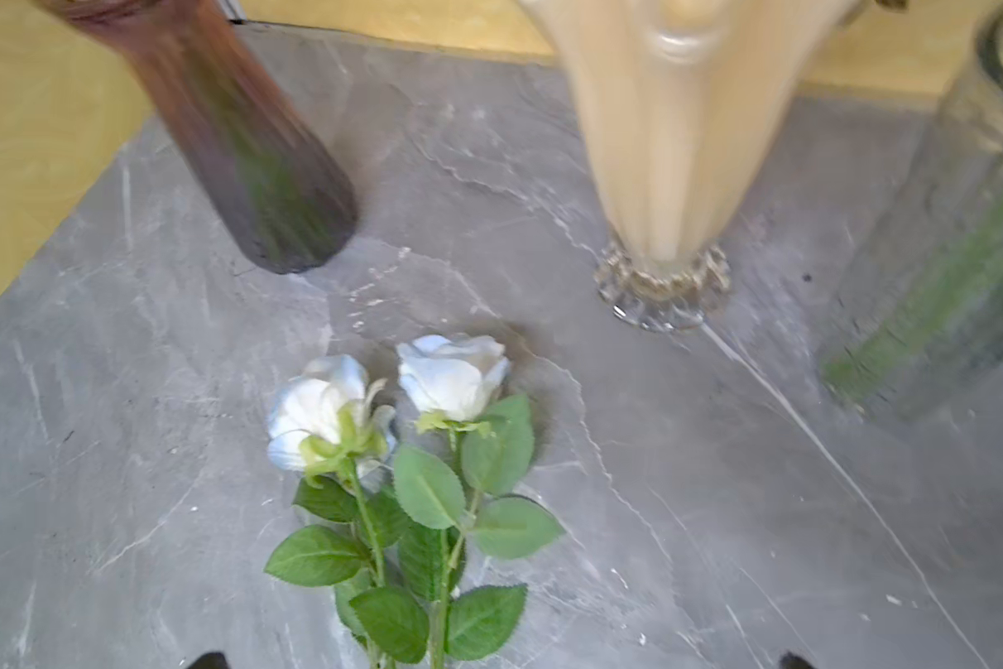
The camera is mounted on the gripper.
**Question:** The green leaf at 487,613 — how wide is it in reality in centimeters? Digits only.
**Answer:** 3.9

**Question:** How wide does the hand have to open to take the bloom at 453,374 in centimeters? Digits only.
**Answer:** 6.5

